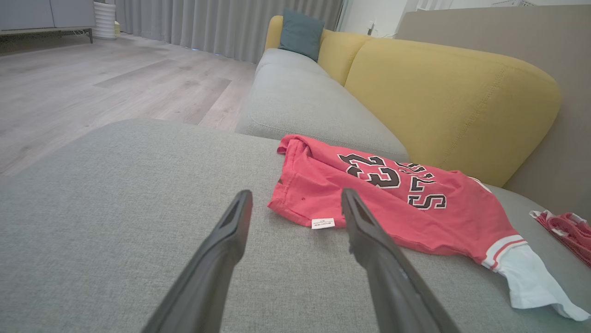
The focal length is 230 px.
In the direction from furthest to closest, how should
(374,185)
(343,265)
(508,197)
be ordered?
(508,197), (374,185), (343,265)

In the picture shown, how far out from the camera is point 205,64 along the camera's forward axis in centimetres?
257.3

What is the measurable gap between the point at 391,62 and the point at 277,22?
1.978 m

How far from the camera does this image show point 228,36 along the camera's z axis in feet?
10.585

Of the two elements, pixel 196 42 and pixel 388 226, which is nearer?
pixel 388 226

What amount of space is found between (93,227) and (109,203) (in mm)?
33

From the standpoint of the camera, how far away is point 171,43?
316.8cm

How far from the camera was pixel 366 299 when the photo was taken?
0.702 ft

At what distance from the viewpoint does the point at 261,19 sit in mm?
3158

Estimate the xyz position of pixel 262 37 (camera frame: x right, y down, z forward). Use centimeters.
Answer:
(-47.9, -204.5, 328.1)

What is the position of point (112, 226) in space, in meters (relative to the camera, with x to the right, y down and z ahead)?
(-0.177, 0.049, 0.214)

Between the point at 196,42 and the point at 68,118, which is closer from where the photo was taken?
the point at 68,118

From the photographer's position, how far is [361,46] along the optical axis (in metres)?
1.502

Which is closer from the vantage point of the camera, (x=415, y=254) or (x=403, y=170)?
(x=415, y=254)

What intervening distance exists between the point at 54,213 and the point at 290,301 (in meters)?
0.246

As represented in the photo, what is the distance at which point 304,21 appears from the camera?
2436 millimetres

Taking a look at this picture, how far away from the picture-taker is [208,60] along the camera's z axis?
9.192ft

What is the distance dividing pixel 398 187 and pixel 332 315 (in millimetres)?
210

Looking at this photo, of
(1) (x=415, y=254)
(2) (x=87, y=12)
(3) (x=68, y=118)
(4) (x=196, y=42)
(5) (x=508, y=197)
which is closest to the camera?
(1) (x=415, y=254)

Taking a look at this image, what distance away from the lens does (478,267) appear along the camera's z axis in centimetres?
28.1

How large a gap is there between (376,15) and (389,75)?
1.427m

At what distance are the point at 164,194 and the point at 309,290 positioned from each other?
0.194 metres

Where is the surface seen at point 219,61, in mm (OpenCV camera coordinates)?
(-997, -1510, 2931)
